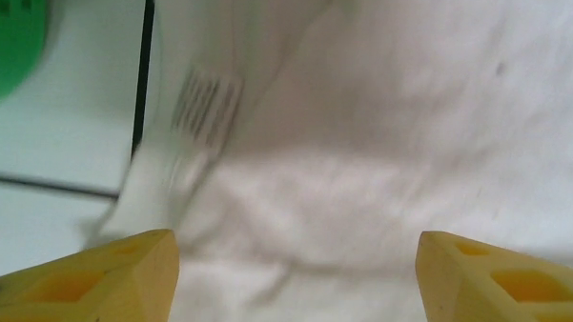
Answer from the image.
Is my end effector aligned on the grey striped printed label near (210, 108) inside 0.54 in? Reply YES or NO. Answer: NO
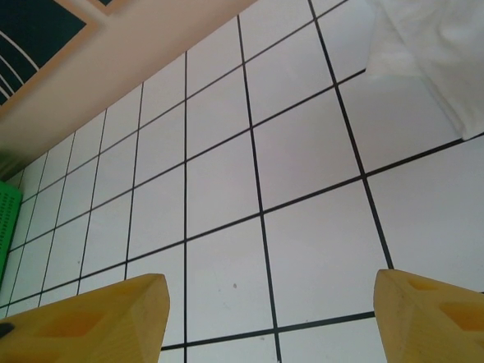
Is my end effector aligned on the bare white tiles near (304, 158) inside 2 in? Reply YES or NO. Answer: NO
